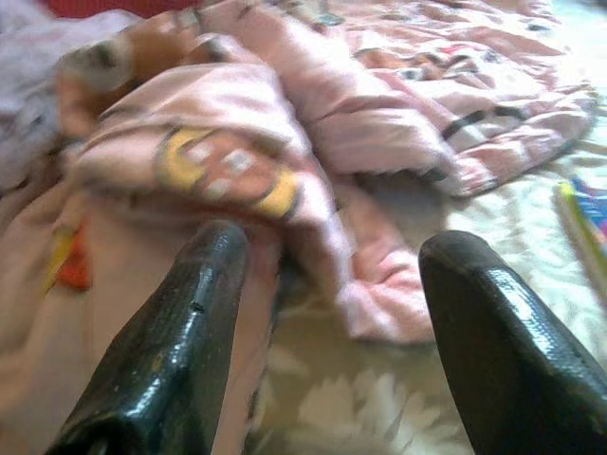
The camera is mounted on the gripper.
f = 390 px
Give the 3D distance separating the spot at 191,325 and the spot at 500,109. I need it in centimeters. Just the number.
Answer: 44
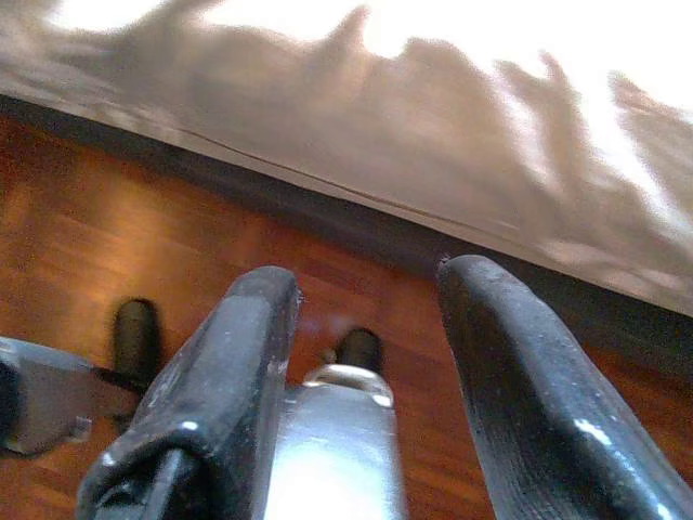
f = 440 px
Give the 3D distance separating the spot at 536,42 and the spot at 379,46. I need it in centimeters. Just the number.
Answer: 9
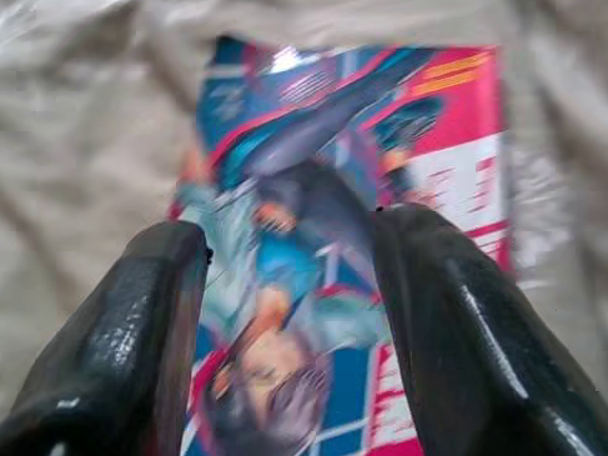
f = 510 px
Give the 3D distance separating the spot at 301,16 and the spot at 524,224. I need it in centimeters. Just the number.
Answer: 17
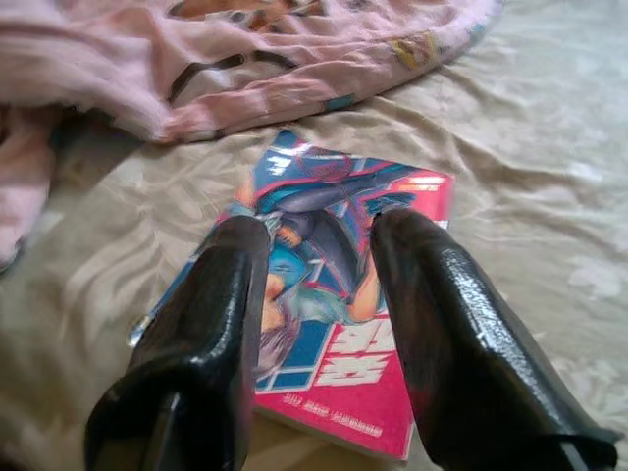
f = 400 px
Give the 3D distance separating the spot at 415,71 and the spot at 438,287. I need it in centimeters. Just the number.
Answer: 41
